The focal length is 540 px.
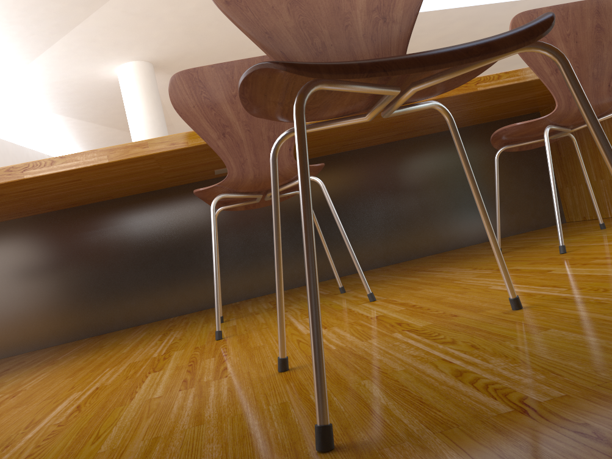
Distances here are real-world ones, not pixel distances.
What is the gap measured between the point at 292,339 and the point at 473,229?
5.47 ft

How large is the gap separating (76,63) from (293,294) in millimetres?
5049

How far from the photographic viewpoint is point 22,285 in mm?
2260

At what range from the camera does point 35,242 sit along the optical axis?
2277mm

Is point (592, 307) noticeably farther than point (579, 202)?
No

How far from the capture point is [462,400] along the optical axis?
55 centimetres

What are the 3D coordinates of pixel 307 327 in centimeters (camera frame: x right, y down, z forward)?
(0, 22, 124)

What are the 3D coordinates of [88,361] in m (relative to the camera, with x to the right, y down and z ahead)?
(-0.61, 0.37, 1.52)

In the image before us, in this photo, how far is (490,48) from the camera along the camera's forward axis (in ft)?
1.83

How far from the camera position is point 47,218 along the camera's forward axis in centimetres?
229

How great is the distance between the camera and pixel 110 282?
2.31m

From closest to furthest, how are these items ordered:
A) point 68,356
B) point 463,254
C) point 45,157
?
point 68,356
point 463,254
point 45,157

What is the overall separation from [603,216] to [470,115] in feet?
2.46

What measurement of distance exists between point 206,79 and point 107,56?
525cm

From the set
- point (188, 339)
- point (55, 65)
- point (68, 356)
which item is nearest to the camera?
point (188, 339)

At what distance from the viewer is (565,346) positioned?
65 cm

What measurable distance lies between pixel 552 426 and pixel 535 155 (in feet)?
7.96

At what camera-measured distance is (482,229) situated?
2570mm

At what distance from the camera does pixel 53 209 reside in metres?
2.24

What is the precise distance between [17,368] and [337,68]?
1.65 m

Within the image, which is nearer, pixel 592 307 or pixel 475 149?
pixel 592 307

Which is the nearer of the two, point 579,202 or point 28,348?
point 28,348

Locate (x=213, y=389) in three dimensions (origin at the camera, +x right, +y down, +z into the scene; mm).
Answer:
(-143, 249, 840)
